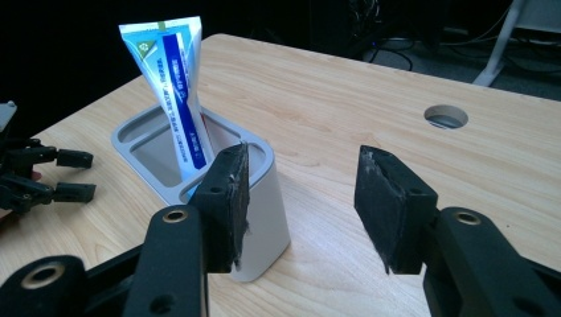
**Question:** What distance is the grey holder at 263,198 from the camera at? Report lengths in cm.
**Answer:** 20.2 cm

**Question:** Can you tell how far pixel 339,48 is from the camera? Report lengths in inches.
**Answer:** 63.1 in

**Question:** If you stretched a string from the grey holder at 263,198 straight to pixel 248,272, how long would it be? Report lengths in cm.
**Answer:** 7.7 cm

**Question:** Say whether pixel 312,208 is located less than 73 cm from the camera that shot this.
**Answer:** yep

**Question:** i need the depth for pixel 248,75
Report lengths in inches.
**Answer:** 20.1 in

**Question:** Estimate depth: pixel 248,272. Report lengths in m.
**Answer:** 0.238 m

